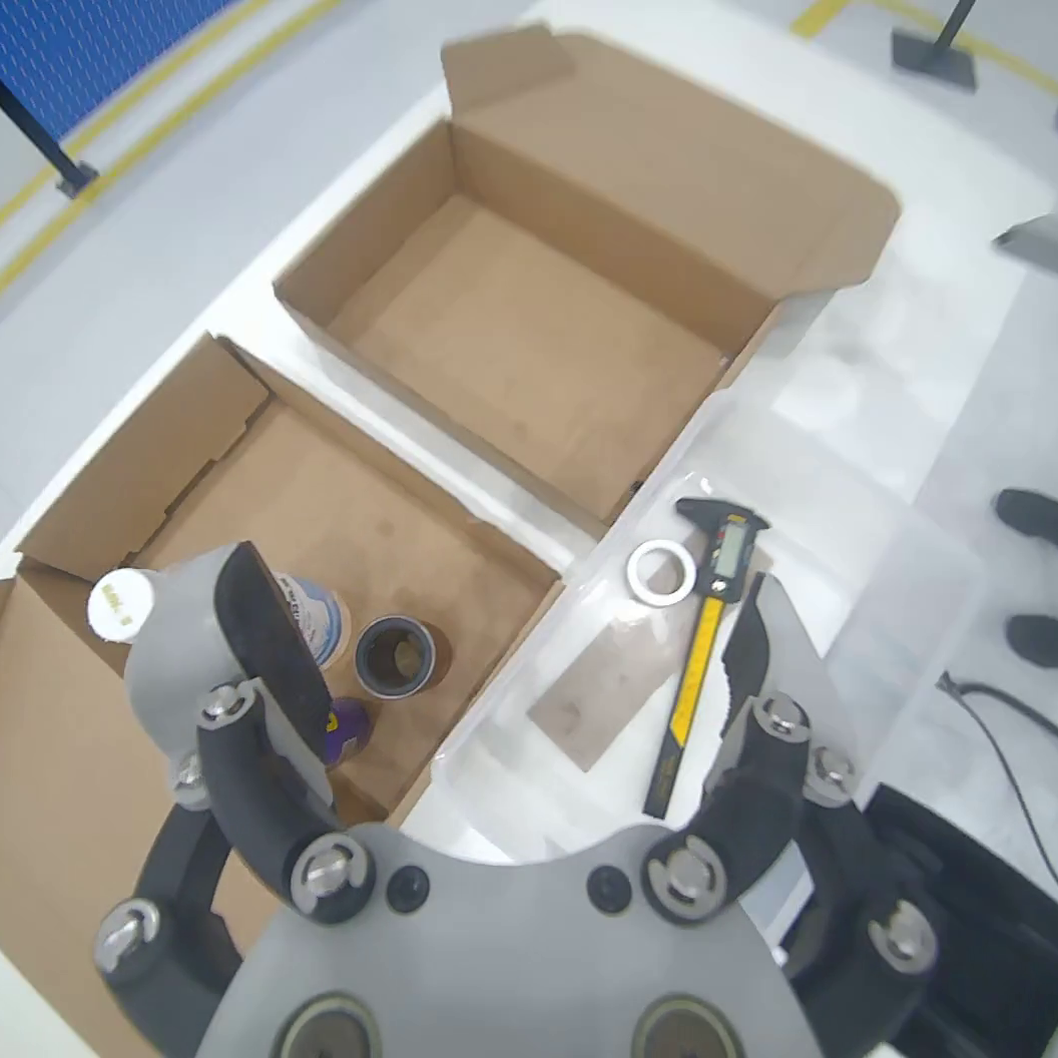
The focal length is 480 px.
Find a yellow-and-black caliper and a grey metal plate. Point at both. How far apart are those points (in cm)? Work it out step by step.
Yellow-and-black caliper: pixel (697, 653), depth ≈ 34.4 cm
Grey metal plate: pixel (601, 701), depth ≈ 34.8 cm
Offset across the image ≈ 7.7 cm
Depth offset = 34.8 - 34.4 = 0.4 cm
Straight-line distance = √(offset across the image² + depth offset²) = √(7.7² + 0.4²) = 7.7 cm
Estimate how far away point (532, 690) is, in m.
0.351
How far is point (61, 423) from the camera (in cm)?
137.8
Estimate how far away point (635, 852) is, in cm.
6.3
